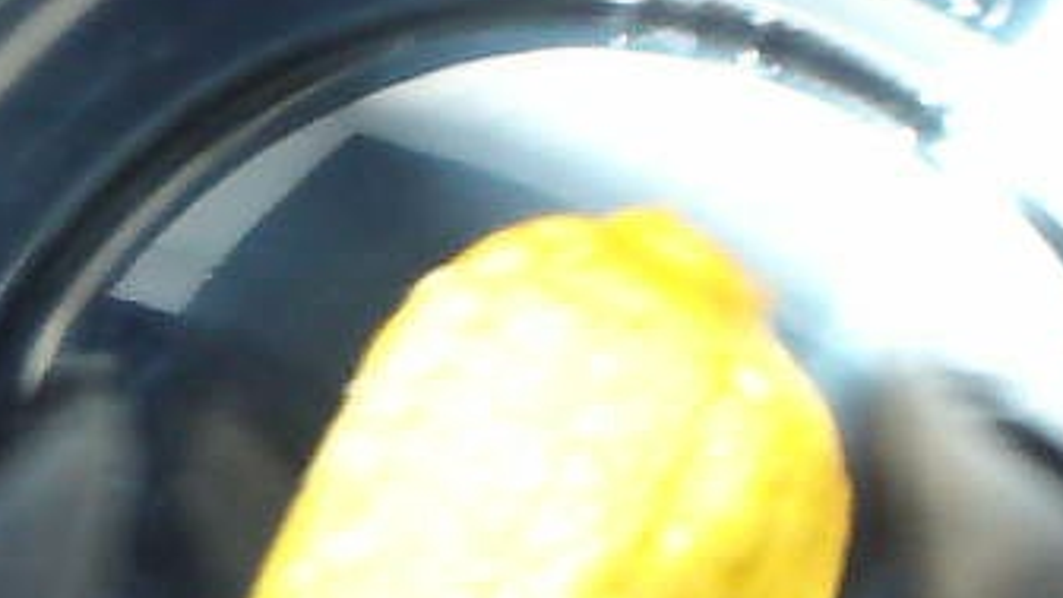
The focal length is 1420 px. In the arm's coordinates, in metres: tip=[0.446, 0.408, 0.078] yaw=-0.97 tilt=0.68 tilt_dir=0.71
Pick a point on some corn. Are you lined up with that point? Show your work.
Corn: at (564, 539)
Where the gripper would land if it went straight down: (514, 397)
Offset right in the image ≈ 0.005 m
Offset up in the image ≈ -0.013 m
Image right, in the arm's axes = (cos(yaw), sin(yaw)) = (cos(-0.97), sin(-0.97)) = (0.565, -0.825)
Image up, in the arm's axes = (-sin(yaw), cos(yaw)) = (0.825, 0.565)
Move = offset right · image right + offset up · image up = 0.005 · (0.565, -0.825) + (-0.013) · (0.825, 0.565) = (-0.008, -0.011) m
Goal = tip + move = (0.446, 0.408) + (-0.008, -0.011) = (0.438, 0.397) m
Distance to move = √((-0.008)² + (-0.011)²) = 0.014 m
Lined up (within 0.02 m)? 0.014 < 0.02, so yes
